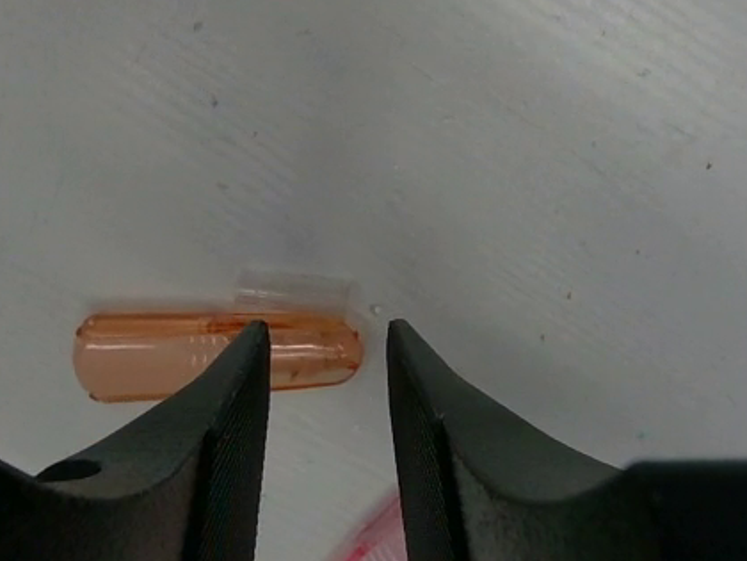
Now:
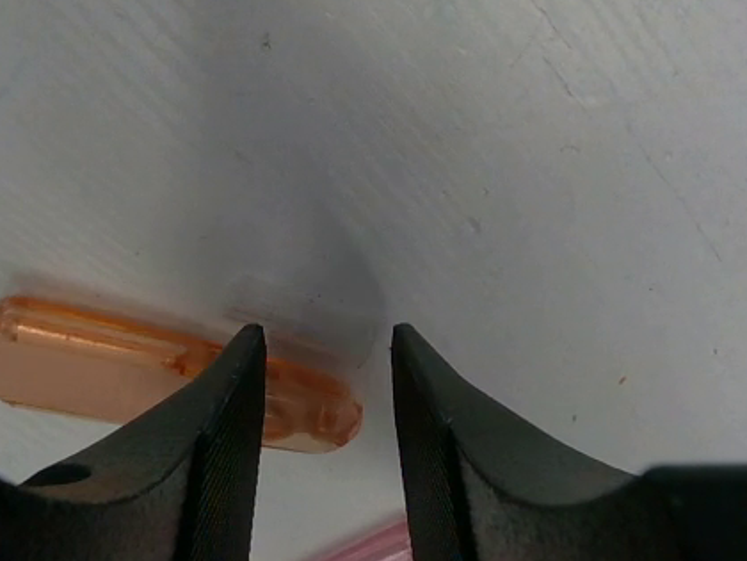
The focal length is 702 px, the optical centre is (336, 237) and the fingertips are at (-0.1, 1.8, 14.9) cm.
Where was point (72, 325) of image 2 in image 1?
[134, 326]
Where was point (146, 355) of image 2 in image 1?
[188, 335]
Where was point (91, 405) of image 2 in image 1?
[158, 389]
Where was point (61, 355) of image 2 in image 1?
[131, 350]
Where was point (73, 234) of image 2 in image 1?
[125, 261]
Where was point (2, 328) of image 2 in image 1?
[88, 337]
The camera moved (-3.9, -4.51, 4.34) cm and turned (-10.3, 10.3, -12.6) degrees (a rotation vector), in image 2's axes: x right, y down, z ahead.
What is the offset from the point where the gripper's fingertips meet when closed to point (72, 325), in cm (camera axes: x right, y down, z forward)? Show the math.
In image 1: (134, 326)
Lens distortion: small
With the camera's turn undone = (134, 326) rotated by (10.3, -10.3, 12.6) degrees = (-13, 138)
Shift in y = 138 - 325 = -187 px
Pixels from centre = 138 - 237 = -99 px
Depth = (focal length · move down - pixels from centre · move ahead) / shift = (702 · (-4.51) - (-99) · 4.34) / (-187) = (-3166.02 - (-429.66)) / (-187) = -2736.36 / (-187) = 14.6 cm
Right of the camera = (x - centre x) · depth / focal length = (72 - 336) · 14.6 / 702 = -5.5 cm
Down from the camera = (y - centre y) · depth / focal length = (325 - 237) · 14.6 / 702 = 1.8 cm
From the fingertips = (right, down, depth) - fingertips = (-5.5, 1.8, 14.6) - (-0.1, 1.8, 14.9) = (-5.4, 0.0, -0.3) cm
Between the fingers? no
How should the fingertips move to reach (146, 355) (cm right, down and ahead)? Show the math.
In image 1: (188, 335)
Lens distortion: small
With the camera's turn undone = (188, 335) rotated by (10.3, -10.3, 12.6) degrees = (46, 160)
Shift in y = 160 - 355 = -195 px
Pixels from centre = 160 - 237 = -77 px
Depth = (focal length · move down - pixels from centre · move ahead) / shift = (702 · (-4.51) - (-77) · 4.34) / (-195) = (-3166.02 - (-334.18)) / (-195) = -2831.84 / (-195) = 14.5 cm
Right of the camera = (x - centre x) · depth / focal length = (146 - 336) · 14.5 / 702 = -3.9 cm
Down from the camera = (y - centre y) · depth / focal length = (355 - 237) · 14.5 / 702 = 2.4 cm
From the fingertips = (right, down, depth) - fingertips = (-3.9, 2.4, 14.5) - (-0.1, 1.8, 14.9) = (-3.8, 0.6, -0.4) cm
Between the fingers? maybe
